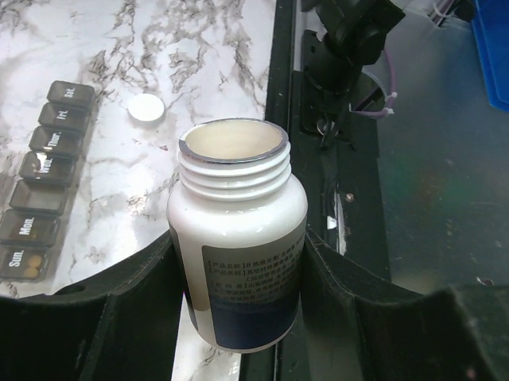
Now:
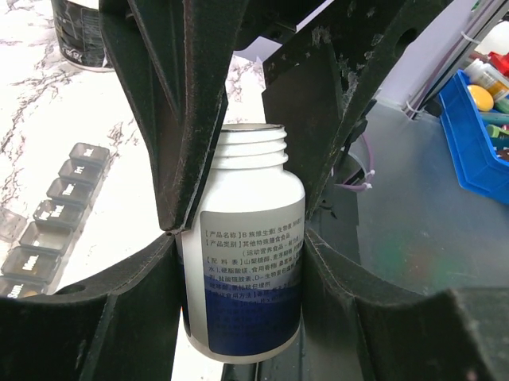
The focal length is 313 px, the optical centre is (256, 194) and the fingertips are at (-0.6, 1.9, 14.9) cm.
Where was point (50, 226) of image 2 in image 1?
[41, 184]
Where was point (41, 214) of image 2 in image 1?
[28, 171]
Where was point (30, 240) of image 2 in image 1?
[22, 201]
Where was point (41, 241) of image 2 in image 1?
[35, 201]
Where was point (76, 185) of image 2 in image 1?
[62, 134]
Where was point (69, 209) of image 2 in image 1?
[59, 163]
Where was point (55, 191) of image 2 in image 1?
[39, 143]
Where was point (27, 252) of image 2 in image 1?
[21, 215]
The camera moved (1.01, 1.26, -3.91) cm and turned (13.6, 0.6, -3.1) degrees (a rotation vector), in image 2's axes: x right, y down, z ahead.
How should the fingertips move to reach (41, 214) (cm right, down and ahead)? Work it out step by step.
Same point in image 1: (28, 171)
Lens distortion: small
Corrected for the turn = (28, 171) rotated by (-13.6, -0.6, 3.1) degrees = (21, 233)
Shift in x = 21 - 41 = -20 px
Pixels from centre = 21 - 256 = -235 px
Depth = (focal length * move right - pixels from centre * move ahead) / shift = (313 * 1.01 - (-235) * (-3.91)) / (-20) = (316.13 - 918.85) / (-20) = -602.72 / (-20) = 30.1 cm
Right of the camera ~ -21.0 cm
Down from the camera ~ 2.0 cm
Offset = (right, down, depth) - fingertips = (-21.0, 2.0, 30.1) - (-0.6, 1.9, 14.9) = (-20.4, 0.1, 15.2) cm
If I closed now, would that point be between the fingertips? no
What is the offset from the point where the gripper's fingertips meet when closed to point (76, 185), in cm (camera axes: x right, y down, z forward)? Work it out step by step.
Same point in image 1: (62, 134)
Lens distortion: small, but there's too little parallax to triangulate reliably
Estimated depth ~ 33.5 cm
Right of the camera ~ -19.5 cm
Down from the camera ~ -1.0 cm
Offset = (right, down, depth) - fingertips = (-19.5, -1.0, 33.5) - (-0.6, 1.9, 14.9) = (-18.9, -2.9, 18.6) cm
If I closed now, would that point be between the fingertips? no
